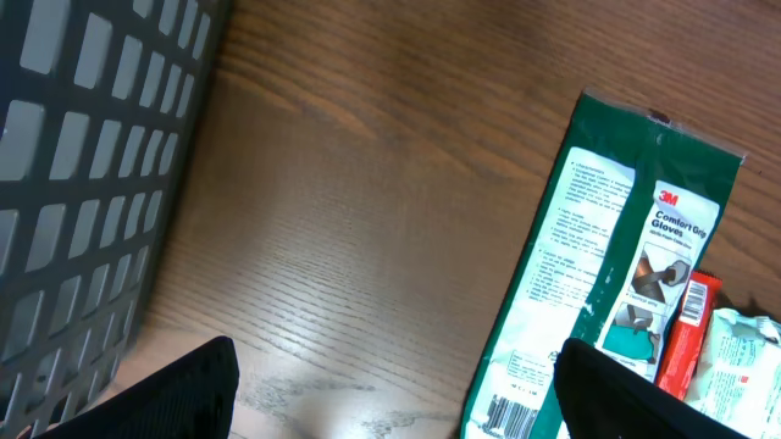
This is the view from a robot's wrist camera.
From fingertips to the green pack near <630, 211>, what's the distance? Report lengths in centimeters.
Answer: 26.4 centimetres
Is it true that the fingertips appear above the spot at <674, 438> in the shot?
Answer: yes
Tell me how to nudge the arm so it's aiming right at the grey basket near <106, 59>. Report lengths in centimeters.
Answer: 11.0 centimetres to the left and 6.1 centimetres up
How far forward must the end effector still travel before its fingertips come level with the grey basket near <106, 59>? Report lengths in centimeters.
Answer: 9.3 centimetres
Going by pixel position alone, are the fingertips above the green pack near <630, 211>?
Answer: no
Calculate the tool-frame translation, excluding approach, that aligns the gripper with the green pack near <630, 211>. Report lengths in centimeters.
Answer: 17.4 centimetres to the right and 5.0 centimetres down
